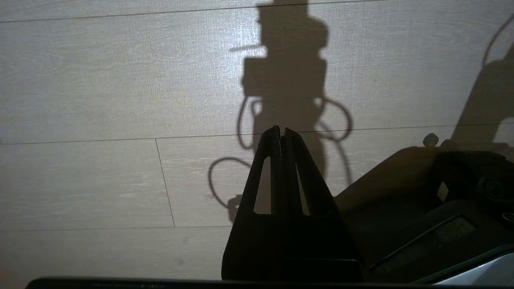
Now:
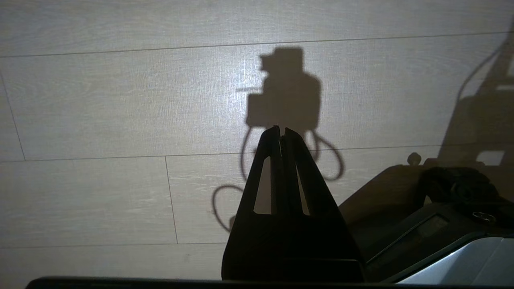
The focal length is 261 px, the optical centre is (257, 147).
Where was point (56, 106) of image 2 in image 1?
[27, 84]
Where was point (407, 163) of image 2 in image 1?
[422, 144]
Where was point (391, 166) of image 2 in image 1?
[404, 148]
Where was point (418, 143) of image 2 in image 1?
[437, 123]
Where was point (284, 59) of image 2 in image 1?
[287, 27]
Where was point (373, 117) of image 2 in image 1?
[388, 93]
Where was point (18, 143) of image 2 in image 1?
out of view
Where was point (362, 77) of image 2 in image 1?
[379, 47]
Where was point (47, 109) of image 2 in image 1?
[17, 87]
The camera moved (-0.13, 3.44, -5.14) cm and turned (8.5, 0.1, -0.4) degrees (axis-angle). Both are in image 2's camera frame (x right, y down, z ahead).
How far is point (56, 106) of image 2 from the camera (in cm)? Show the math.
Same point in image 1: (27, 84)
Lens distortion: small
With the camera's turn undone = (27, 84) rotated by (-8.5, -0.1, 0.4) degrees = (32, 122)
Disparity in x = 32 - 56 = -24 px
Pixels from centre = 32 - 257 = -225 px
Depth = (focal length * move right - pixels from centre * move ahead) / disparity = (261 * (-0.13) - (-225) * (-5.14)) / (-24) = (-33.93 - 1156.5) / (-24) = -1190.43 / (-24) = 49.6 cm
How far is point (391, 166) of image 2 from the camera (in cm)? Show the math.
Same point in image 1: (404, 148)
Lens distortion: small
With the camera's turn undone = (404, 148) rotated by (-8.5, -0.1, 0.4) degrees = (405, 188)
Disparity in y = 188 - 166 = 22 px
Pixels from centre = 188 - 147 = 41 px
Depth = (focal length * move down - pixels from centre * move ahead) / disparity = (261 * 3.44 - 41 * (-5.14)) / 22 = (897.84 - (-210.74)) / 22 = 1108.58 / 22 = 50.4 cm
